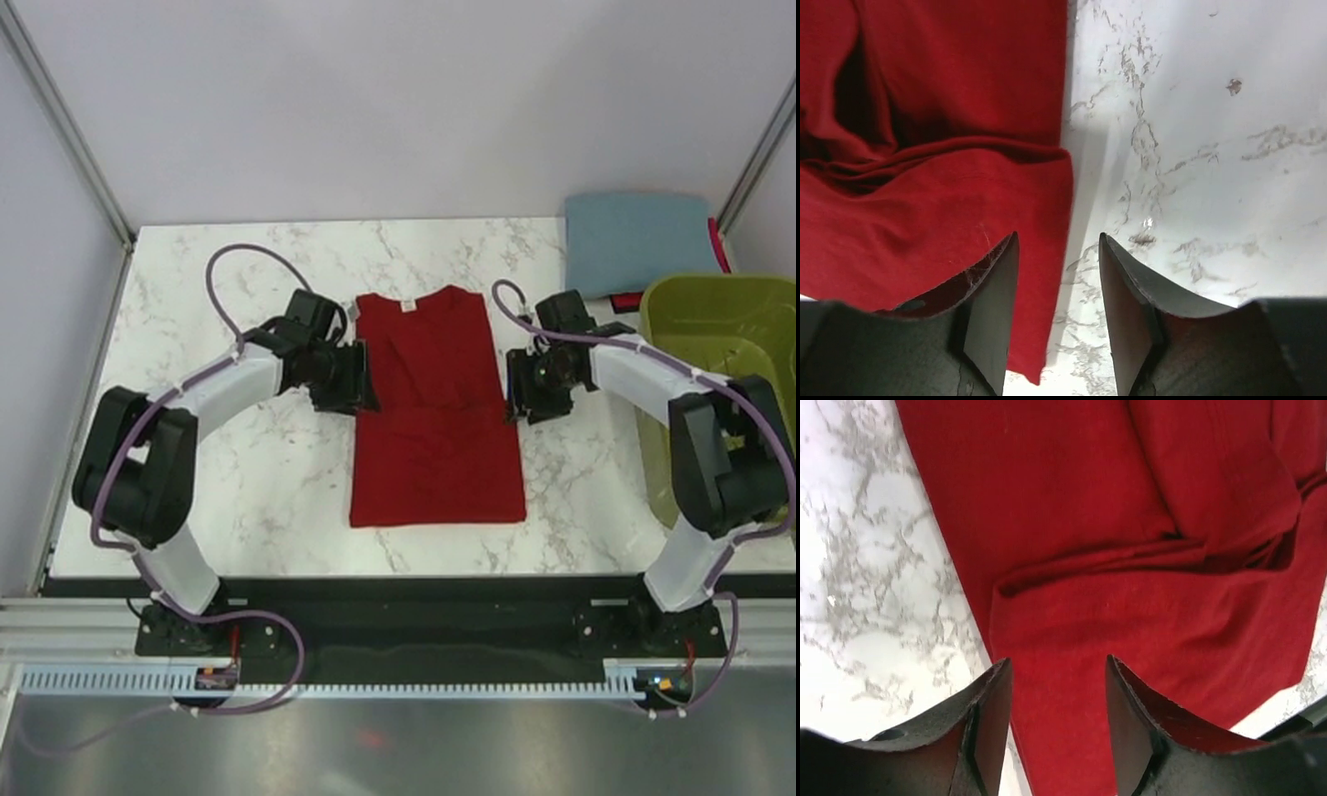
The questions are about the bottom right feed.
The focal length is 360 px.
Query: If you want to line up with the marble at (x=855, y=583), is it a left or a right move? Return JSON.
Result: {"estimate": "left"}
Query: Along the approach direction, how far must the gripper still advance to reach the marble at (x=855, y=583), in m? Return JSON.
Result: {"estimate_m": 0.027}
